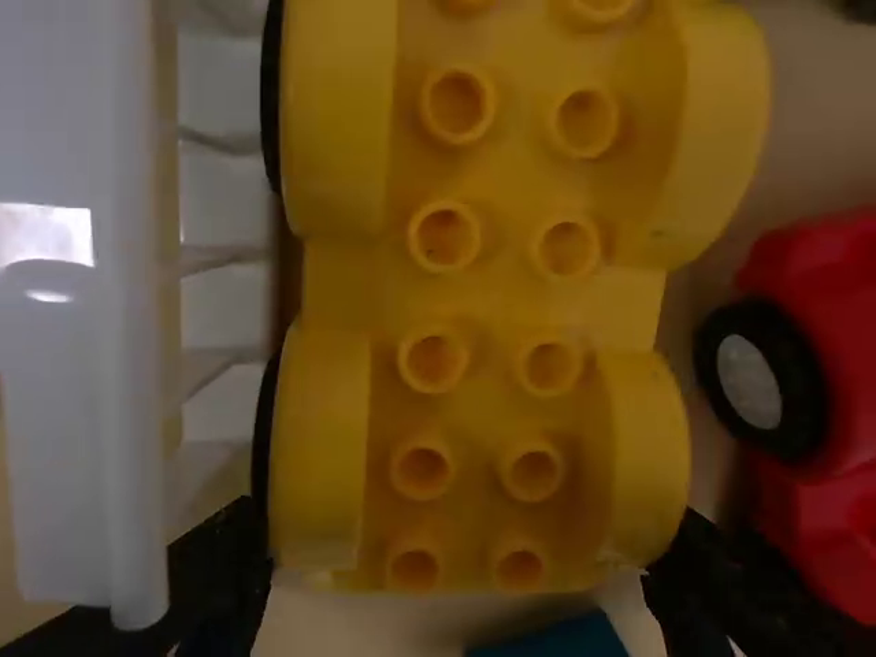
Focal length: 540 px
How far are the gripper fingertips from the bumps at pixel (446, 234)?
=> 54 millimeters
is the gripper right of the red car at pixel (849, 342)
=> no
